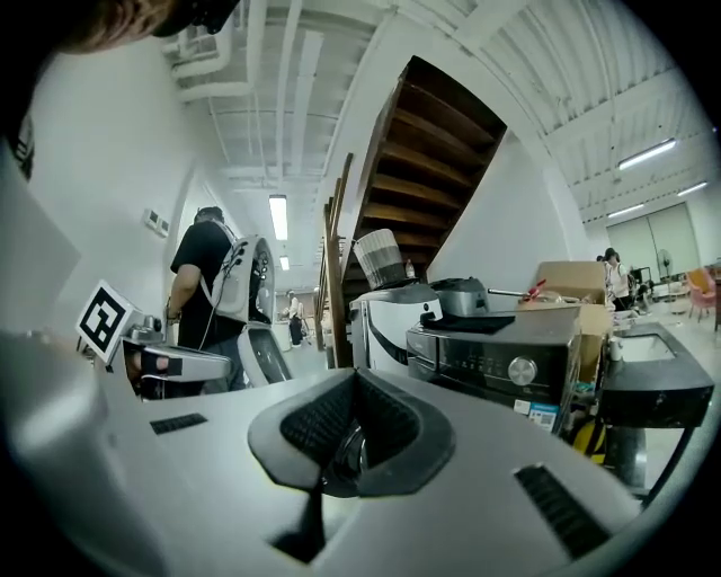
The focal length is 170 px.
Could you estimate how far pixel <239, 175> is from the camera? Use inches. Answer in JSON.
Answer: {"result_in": 51.8}
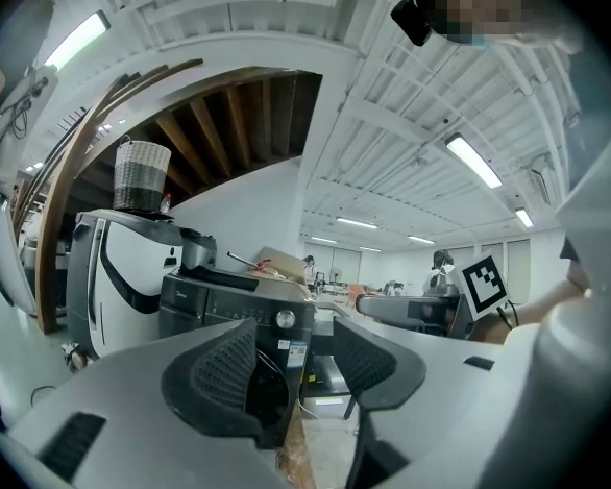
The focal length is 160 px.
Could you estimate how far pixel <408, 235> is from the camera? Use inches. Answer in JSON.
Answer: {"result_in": 202.0}
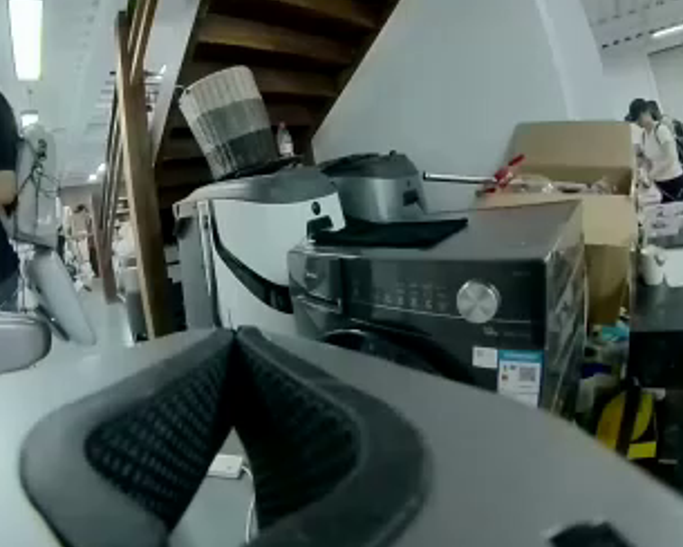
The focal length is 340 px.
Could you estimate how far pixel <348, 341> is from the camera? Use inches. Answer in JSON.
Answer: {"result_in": 31.8}
